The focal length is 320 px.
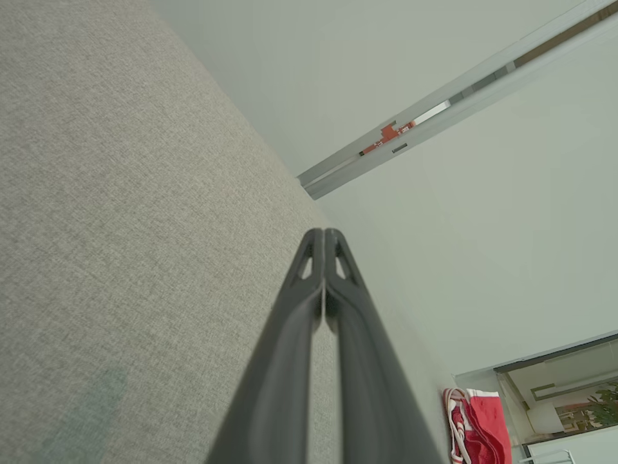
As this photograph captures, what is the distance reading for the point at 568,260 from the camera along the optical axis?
841 mm

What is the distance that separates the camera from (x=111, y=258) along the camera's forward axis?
17.1 cm

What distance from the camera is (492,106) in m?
0.630

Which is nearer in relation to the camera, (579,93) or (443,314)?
(579,93)

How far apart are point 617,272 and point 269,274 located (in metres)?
1.079

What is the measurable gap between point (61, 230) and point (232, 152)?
185 millimetres

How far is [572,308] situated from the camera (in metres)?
0.946

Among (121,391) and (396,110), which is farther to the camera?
(396,110)

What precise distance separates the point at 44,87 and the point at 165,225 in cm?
10.6

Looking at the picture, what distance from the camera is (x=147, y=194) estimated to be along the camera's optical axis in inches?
8.15

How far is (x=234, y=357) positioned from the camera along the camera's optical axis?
210mm

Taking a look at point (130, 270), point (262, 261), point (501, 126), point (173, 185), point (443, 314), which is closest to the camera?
point (130, 270)

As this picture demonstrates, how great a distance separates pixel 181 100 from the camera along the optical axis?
0.933ft

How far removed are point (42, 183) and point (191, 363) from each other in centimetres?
12.5

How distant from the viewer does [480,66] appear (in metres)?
0.593

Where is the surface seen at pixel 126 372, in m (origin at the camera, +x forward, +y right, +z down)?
(0.156, -0.090, 0.069)

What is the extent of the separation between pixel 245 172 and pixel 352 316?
272 millimetres

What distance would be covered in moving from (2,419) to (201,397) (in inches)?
3.52

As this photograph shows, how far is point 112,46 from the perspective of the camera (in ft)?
0.795

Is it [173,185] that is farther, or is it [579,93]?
[579,93]

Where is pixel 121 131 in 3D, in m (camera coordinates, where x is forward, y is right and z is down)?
(0.213, -0.128, -0.069)

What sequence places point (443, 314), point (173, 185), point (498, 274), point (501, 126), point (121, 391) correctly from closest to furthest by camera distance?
point (121, 391) < point (173, 185) < point (501, 126) < point (498, 274) < point (443, 314)

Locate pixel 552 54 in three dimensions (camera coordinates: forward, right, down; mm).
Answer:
(566, 467, -340)
